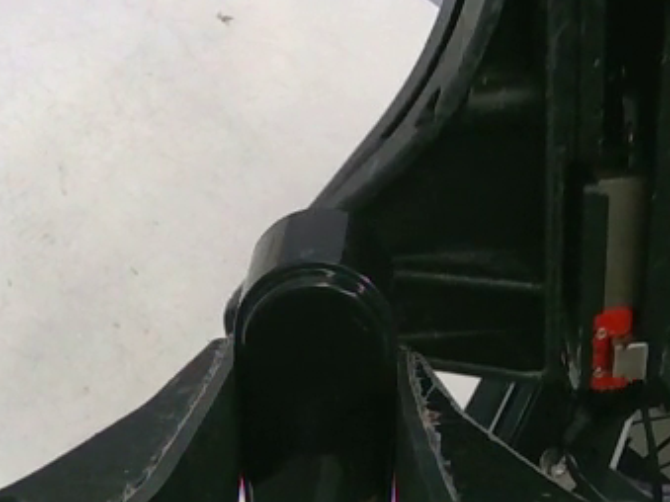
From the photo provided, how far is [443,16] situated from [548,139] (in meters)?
0.045

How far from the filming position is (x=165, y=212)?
50.8 centimetres

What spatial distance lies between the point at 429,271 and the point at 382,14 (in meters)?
0.556

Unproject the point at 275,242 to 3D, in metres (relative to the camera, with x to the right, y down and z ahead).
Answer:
(-0.010, -0.001, 0.136)

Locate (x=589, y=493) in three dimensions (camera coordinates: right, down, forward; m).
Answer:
(0.170, 0.161, 0.509)

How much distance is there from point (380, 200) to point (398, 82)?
1.652 feet

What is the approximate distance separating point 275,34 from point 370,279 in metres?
0.531

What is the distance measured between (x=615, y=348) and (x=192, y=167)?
413 mm

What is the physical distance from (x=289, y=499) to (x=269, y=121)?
20.21 inches

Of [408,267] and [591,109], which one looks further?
[408,267]

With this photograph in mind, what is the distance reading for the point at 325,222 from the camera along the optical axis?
0.141m

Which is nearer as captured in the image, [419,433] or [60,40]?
[419,433]

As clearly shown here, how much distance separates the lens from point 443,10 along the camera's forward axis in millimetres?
175

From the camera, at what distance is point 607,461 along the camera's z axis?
0.528 metres

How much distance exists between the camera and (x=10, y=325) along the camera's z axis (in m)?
0.435

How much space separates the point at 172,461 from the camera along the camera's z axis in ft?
0.291

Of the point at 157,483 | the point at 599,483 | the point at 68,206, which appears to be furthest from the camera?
the point at 599,483

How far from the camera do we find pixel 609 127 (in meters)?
0.146

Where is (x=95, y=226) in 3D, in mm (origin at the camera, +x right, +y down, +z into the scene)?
(-148, -15, 485)

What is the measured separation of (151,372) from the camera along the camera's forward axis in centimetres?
45.2

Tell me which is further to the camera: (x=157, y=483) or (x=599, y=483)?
(x=599, y=483)

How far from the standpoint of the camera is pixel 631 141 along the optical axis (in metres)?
0.145

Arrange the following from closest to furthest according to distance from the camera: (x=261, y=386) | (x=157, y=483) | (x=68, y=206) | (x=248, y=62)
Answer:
(x=157, y=483) < (x=261, y=386) < (x=68, y=206) < (x=248, y=62)
